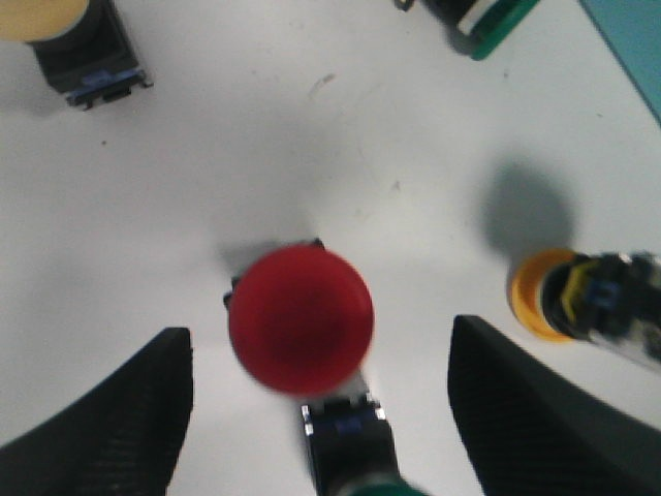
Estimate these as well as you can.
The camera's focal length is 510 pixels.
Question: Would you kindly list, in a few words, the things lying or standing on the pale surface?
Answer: Red, yellow, orange and green button-like parts with black bases

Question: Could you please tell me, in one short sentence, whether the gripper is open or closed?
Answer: The gripper is open.

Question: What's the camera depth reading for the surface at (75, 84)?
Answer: 0.177 m or so.

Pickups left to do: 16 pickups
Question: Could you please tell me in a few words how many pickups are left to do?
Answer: 16 pickups

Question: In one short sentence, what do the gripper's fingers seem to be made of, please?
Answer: They seem to be made of black plastic or rubber.

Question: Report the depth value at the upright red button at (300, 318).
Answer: Somewhere near 0.137 m.

